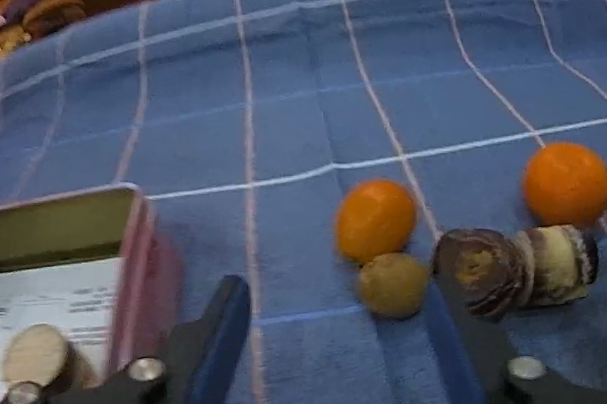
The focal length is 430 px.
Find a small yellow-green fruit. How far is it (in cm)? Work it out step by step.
Position in the image: (393, 281)
Endpoints: (382, 316), (401, 253)
Span in pixels = sqrt((401 - 382)^2 + (316 - 253)^2) = 66 px
Physical span: about 2.6 cm
Distance = focal length * physical span / span in pixels = 430 * 2.6 / 66 = 16.9 cm
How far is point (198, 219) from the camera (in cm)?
22.3
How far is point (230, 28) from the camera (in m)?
0.340
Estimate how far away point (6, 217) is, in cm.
17.7
